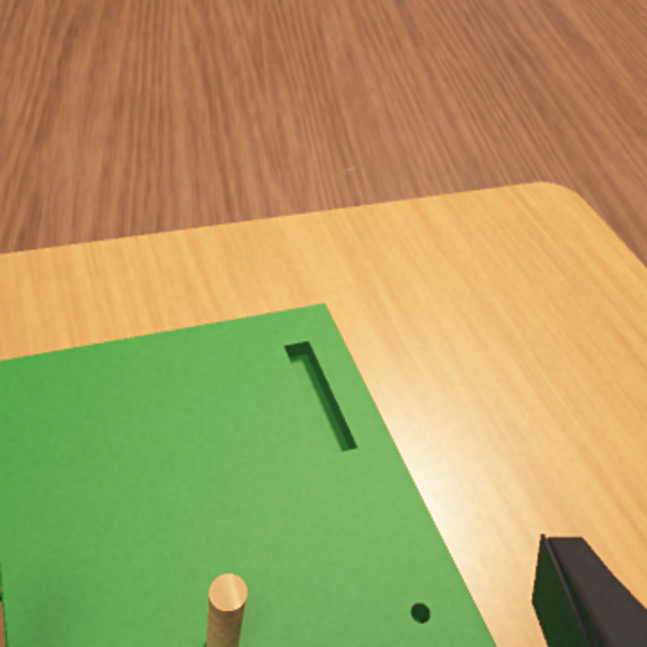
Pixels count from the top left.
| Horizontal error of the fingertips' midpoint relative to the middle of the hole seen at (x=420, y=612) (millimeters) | 40 mm |
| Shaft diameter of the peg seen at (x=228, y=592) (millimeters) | 7 mm |
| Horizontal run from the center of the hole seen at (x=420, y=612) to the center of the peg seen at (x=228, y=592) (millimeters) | 45 mm |
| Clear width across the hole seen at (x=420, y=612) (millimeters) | 5 mm |
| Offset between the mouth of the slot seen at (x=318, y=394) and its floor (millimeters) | 6 mm |
